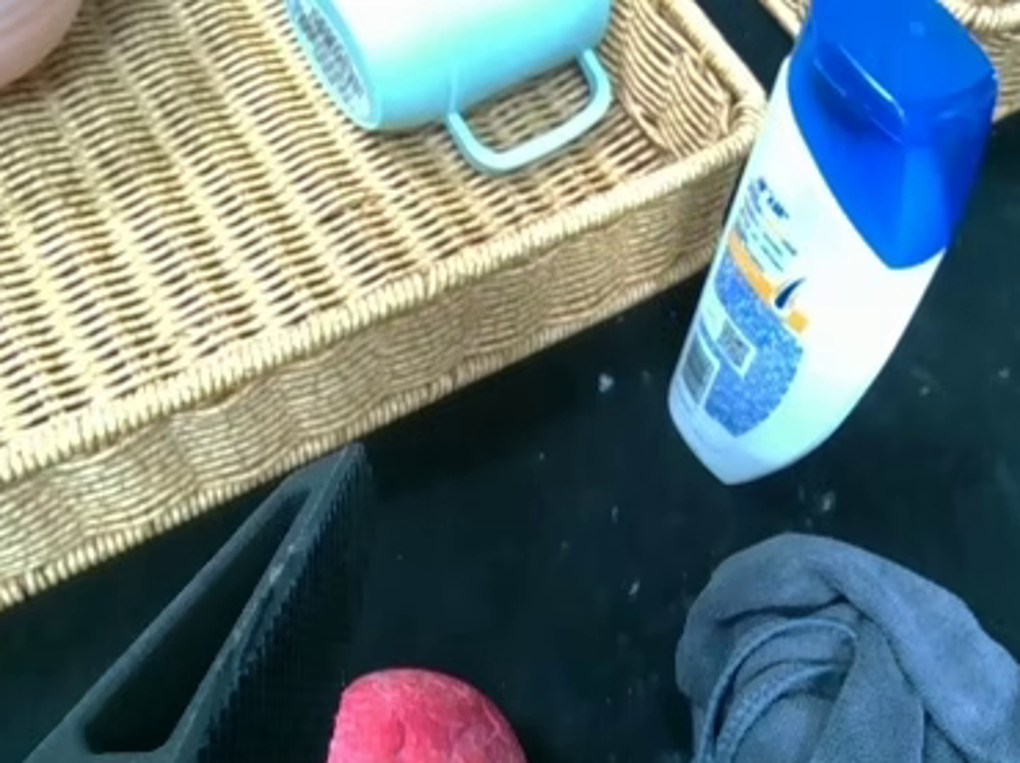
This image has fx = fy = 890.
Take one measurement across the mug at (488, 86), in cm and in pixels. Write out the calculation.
Actual span ≈ 11.0 cm
Edges: (323, 86), (613, 86)
Apparent span = 613 - 323 = 290 px
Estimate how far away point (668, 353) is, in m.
0.34
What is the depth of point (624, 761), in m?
0.27
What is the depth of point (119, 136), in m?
0.33
